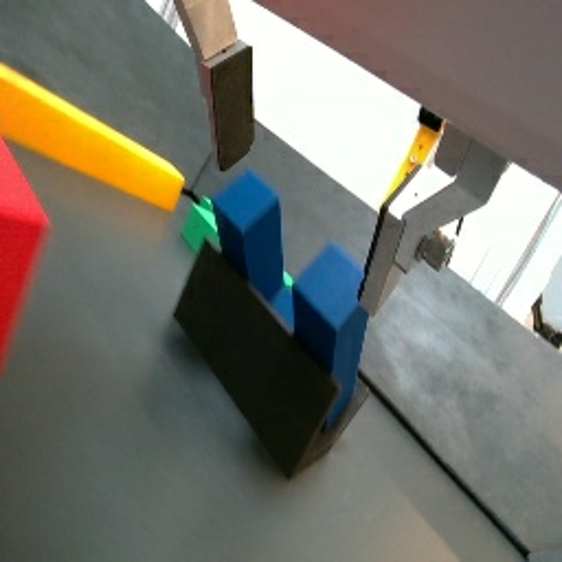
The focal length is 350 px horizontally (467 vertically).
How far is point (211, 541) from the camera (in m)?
0.132
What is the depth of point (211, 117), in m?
0.144
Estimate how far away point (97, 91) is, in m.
0.433
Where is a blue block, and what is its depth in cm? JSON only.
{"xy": [249, 211], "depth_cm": 20.1}
